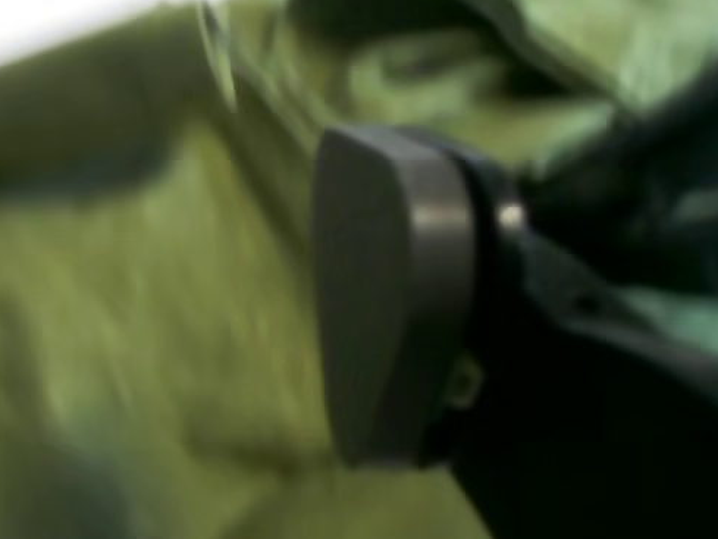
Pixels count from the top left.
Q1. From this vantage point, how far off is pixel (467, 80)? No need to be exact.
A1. The estimated depth of pixel (467, 80) from the camera is 25 cm.

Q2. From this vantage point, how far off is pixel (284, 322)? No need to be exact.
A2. The estimated depth of pixel (284, 322) from the camera is 19 cm.

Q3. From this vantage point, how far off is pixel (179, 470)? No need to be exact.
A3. The estimated depth of pixel (179, 470) from the camera is 18 cm.

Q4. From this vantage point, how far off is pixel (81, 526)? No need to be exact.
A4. The estimated depth of pixel (81, 526) from the camera is 16 cm.

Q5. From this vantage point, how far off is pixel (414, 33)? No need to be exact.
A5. The estimated depth of pixel (414, 33) from the camera is 24 cm.

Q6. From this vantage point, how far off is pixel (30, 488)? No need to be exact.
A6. The estimated depth of pixel (30, 488) from the camera is 16 cm.

